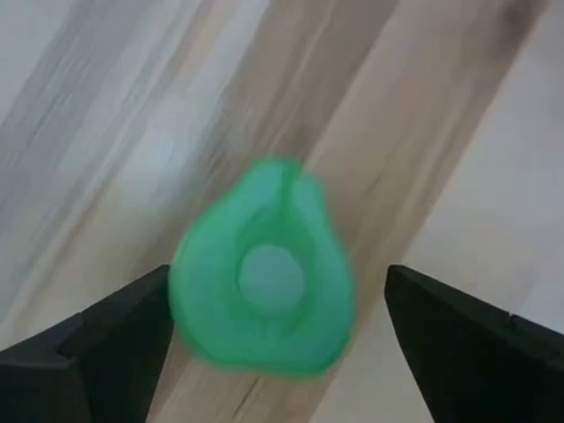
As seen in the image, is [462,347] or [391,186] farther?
[391,186]

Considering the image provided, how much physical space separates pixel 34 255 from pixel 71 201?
0.019 metres

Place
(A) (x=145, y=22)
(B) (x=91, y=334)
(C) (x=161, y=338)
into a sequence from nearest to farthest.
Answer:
(B) (x=91, y=334)
(C) (x=161, y=338)
(A) (x=145, y=22)

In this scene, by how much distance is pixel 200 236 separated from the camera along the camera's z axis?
9.2cm

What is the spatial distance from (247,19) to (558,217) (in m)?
0.118

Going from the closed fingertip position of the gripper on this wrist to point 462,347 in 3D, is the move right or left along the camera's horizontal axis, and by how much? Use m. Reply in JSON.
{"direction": "right", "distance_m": 0.033}

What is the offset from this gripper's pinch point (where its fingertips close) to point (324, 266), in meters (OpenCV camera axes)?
(0.009, -0.006, -0.012)

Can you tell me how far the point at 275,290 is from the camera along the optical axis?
0.303ft

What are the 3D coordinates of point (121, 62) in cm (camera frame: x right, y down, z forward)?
(-4.8, -4.5, 11.1)

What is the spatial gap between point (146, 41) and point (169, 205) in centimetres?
5.0

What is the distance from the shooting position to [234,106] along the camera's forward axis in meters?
0.116

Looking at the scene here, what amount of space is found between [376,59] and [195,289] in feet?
0.293

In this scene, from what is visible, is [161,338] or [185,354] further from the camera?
[185,354]

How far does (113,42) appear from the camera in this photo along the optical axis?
11.1cm

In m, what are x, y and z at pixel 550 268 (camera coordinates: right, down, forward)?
(0.087, 0.019, 0.129)

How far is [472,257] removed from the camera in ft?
0.412

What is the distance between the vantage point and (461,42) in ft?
0.412

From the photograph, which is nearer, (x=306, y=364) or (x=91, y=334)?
(x=91, y=334)

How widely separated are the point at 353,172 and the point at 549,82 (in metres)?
0.072

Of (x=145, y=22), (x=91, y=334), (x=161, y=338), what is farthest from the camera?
(x=145, y=22)

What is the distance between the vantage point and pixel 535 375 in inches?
2.39

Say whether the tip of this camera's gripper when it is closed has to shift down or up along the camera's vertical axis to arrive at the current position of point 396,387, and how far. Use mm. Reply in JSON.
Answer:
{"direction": "down", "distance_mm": 35}

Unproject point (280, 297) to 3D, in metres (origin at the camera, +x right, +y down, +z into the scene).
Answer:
(-0.001, 0.021, 0.092)

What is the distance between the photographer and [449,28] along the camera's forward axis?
125 millimetres

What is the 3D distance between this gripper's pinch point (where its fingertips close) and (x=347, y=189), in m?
0.034

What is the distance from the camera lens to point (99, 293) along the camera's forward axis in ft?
0.360

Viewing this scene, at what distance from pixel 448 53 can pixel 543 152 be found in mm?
45
